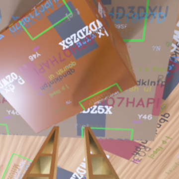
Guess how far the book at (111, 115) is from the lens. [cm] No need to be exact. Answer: 22 cm.
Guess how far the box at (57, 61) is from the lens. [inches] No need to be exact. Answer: That's 5 in.
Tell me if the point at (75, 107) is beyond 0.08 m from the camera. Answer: Yes
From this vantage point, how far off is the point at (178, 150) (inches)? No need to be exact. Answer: It's 11 in away.
